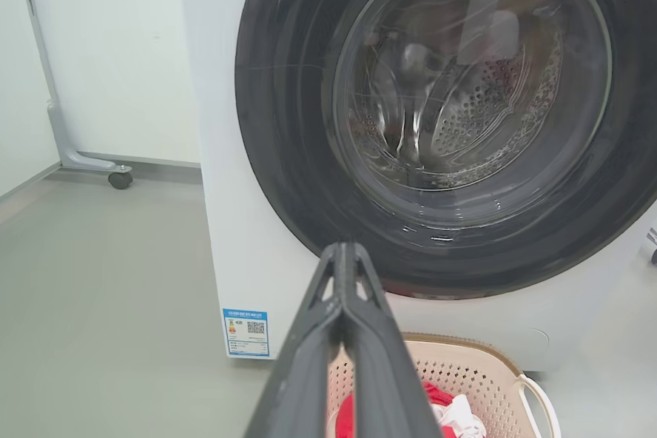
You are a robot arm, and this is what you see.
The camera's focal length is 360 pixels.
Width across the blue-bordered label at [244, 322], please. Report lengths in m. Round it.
0.07 m
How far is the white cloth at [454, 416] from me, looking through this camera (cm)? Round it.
49 cm
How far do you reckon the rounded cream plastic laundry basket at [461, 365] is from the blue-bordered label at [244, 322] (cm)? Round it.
33 cm
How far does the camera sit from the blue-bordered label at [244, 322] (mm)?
553 mm
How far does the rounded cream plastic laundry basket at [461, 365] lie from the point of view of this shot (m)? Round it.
0.54 m
